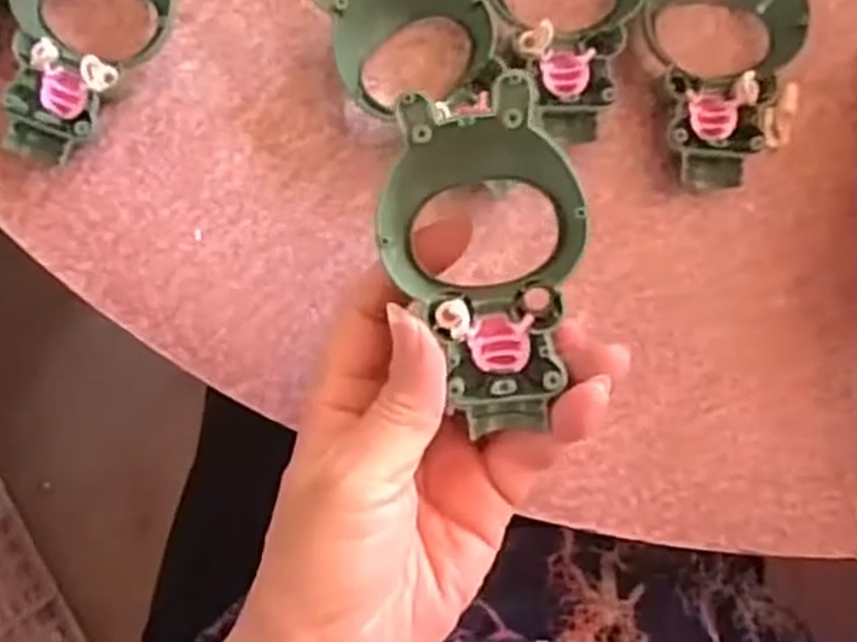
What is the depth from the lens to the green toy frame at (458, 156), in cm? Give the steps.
Edge pixels: (418, 96), (507, 431)
Real size across the view ≈ 10.2 cm
Apparent size = √((507 - 418)² + (431 - 96)²) = 347 px
Focal length ≈ 810 px
Depth = focal length · real size / apparent size = 810 · 10.2 / 347 = 23.8 cm
